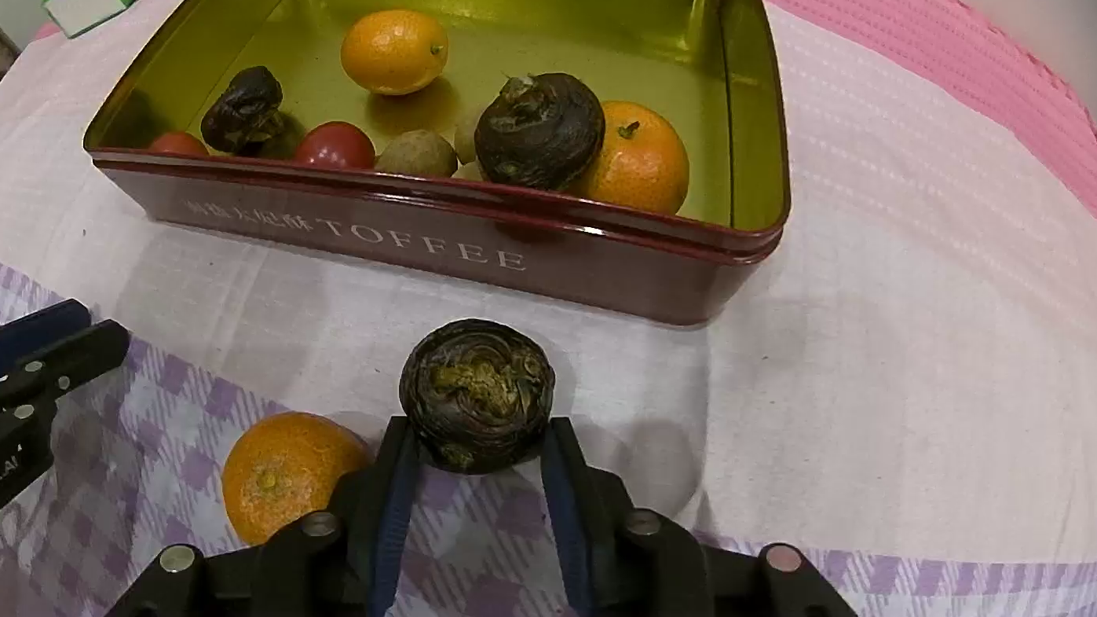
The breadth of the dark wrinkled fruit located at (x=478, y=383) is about 1.5 in.
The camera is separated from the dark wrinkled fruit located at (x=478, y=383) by 4.3 in.
